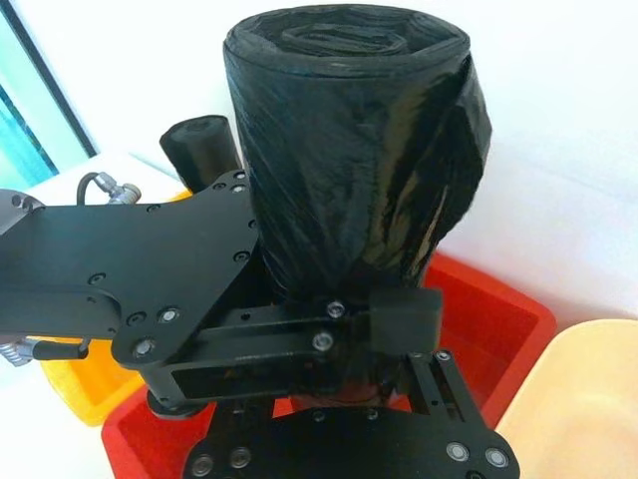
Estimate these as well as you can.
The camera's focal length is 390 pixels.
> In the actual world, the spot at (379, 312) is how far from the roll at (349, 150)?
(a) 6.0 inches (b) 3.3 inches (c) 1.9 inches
c
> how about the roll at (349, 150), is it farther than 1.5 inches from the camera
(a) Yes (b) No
a
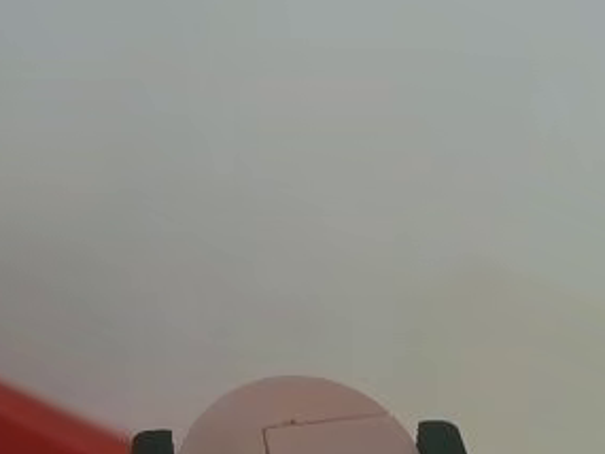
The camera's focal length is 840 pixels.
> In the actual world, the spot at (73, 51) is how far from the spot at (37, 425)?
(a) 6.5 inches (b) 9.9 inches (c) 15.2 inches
a
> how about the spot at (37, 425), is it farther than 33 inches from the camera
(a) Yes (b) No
b
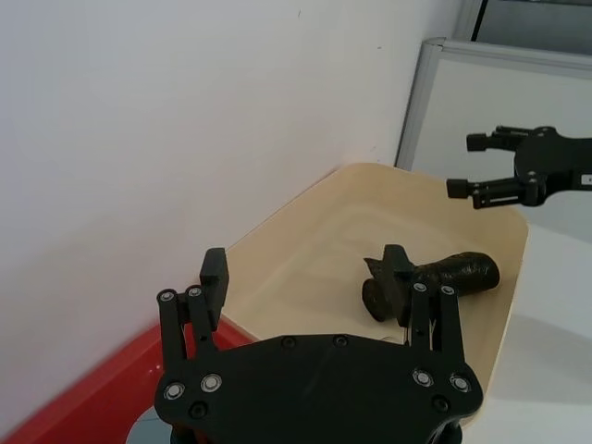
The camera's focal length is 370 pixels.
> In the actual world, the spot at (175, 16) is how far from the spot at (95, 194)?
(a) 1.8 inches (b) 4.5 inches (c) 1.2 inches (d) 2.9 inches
b
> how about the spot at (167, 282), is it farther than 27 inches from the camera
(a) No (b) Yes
a
